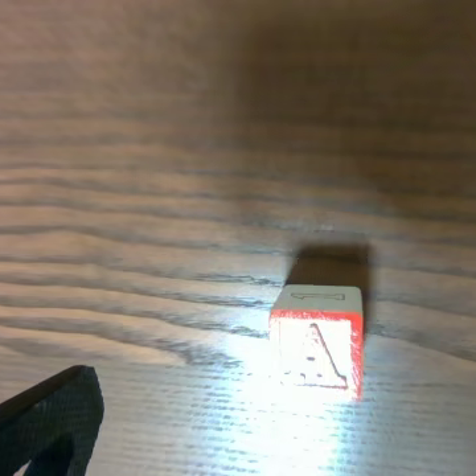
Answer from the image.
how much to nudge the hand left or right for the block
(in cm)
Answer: 0.7 right
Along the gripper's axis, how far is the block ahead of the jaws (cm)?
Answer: 3.9
